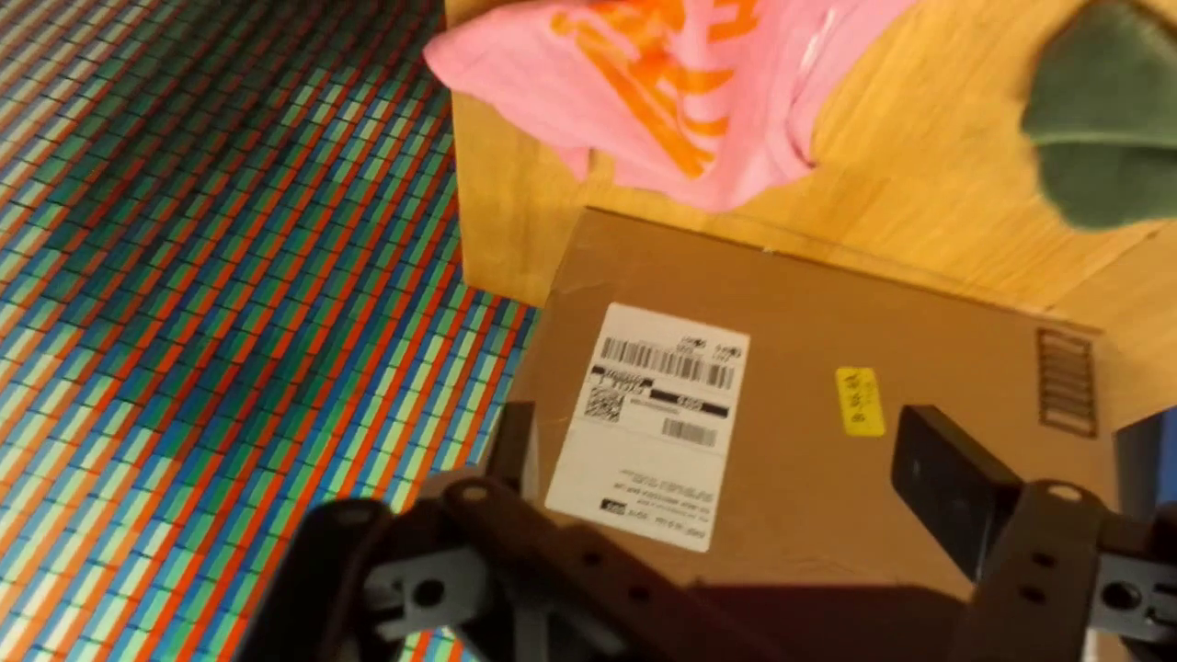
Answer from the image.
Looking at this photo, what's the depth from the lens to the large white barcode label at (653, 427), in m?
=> 0.43 m, roughly.
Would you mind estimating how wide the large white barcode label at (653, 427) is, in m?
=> Looks like 0.10 m.
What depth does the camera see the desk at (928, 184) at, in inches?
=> 17 in, roughly.
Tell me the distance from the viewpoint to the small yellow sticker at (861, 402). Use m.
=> Roughly 0.44 m.
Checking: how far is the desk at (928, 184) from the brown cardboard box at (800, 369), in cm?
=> Looks like 14 cm.
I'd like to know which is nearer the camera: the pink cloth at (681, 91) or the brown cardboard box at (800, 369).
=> The pink cloth is in front.
